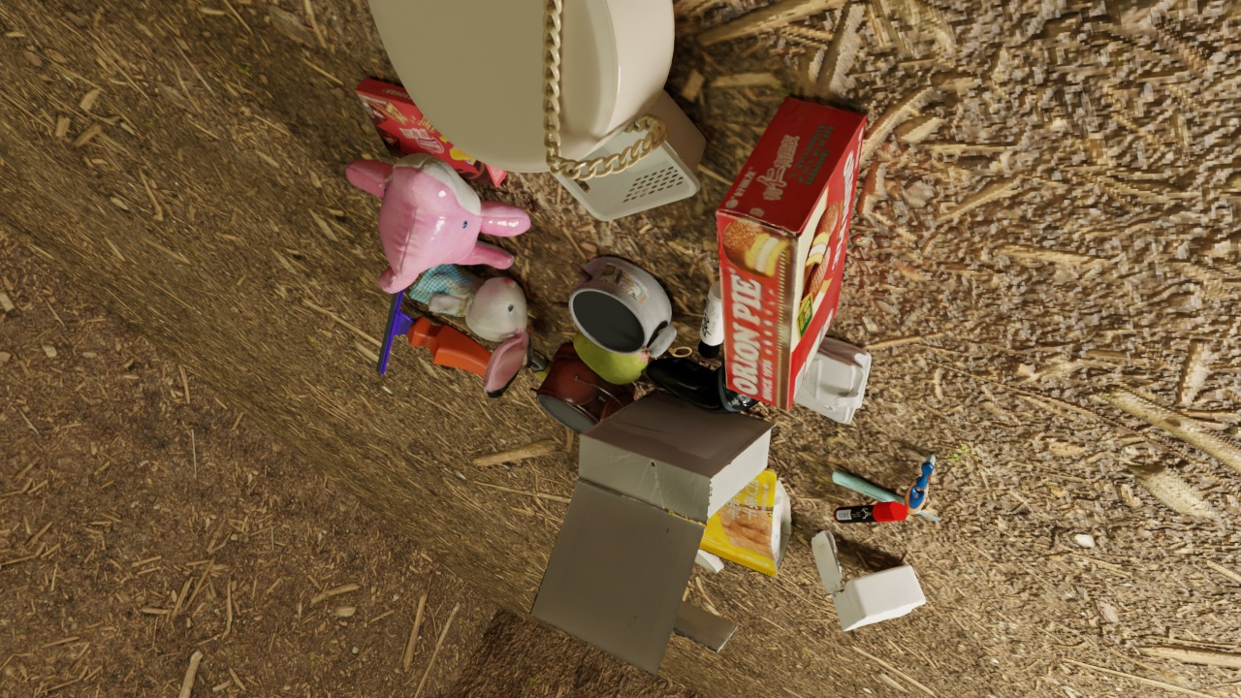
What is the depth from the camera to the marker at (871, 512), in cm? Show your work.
Edge pixels: (834, 513), (908, 511)
True span across the view ≈ 8.8 cm
Span in the image = √((908 - 834)² + (513 - 511)²) = 74 px
Focal length ≈ 890 px
Distance from the camera = focal length · true span / span in the image = 890 · 8.8 / 74 = 105.8 cm
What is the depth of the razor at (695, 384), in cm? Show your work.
Edge pixels: (650, 380), (757, 401)
True span across the view ≈ 11.8 cm
Span in the image = √((757 - 650)² + (401 - 380)²) = 109 px
Distance from the camera = focal length · true span / span in the image = 890 · 11.8 / 109 = 96.3 cm
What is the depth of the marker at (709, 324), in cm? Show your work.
Edge pixels: (717, 282), (709, 359)
True span across the view ≈ 7.6 cm
Span in the image = √((717 - 709)² + (359 - 282)²) = 77 px
Distance from the camera = focal length · true span / span in the image = 890 · 7.6 / 77 = 87.8 cm
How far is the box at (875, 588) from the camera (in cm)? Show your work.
Edge pixels: (826, 529), (865, 625)
True span across the view ≈ 14.0 cm
Span in the image = √((865 - 826)² + (625 - 529)²) = 104 px
Distance from the camera = focal length · true span / span in the image = 890 · 14.0 / 104 = 119.8 cm
